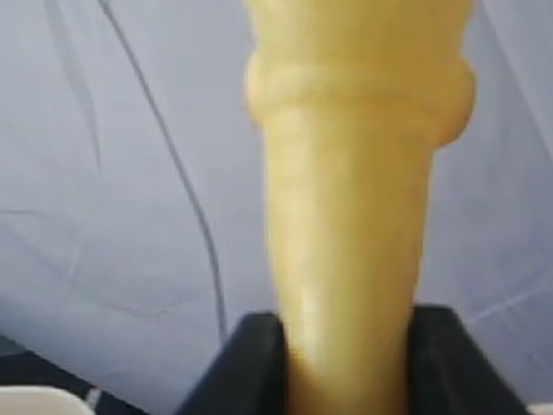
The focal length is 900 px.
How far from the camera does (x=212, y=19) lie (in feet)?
1.228

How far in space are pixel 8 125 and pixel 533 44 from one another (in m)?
0.262

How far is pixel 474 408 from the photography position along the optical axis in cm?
8.7

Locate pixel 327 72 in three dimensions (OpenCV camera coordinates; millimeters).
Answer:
(6, -16, 106)

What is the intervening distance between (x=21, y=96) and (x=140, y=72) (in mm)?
70

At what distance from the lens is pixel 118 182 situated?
0.468 metres

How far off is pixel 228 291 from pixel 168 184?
0.081m

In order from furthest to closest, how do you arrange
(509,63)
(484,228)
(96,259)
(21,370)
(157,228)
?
(21,370) > (96,259) > (157,228) > (484,228) > (509,63)

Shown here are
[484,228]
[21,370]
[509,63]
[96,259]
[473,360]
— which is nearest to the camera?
[473,360]

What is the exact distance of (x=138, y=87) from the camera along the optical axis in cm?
41.5

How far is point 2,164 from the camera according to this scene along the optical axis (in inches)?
19.08

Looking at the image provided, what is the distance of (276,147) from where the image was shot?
0.111 metres

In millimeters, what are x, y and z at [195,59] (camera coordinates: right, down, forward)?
(-35, -64, 393)

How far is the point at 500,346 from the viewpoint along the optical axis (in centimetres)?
47.1

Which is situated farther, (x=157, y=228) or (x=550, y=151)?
(x=157, y=228)

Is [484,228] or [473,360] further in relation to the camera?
[484,228]

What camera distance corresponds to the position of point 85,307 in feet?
1.859

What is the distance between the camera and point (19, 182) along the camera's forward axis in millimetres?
492

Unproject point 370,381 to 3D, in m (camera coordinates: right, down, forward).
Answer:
(0.010, 0.018, 0.098)

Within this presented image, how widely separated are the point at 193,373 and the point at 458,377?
505 mm

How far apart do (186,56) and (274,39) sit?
28.9cm

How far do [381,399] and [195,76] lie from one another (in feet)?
1.040

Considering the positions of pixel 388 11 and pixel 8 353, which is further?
pixel 8 353
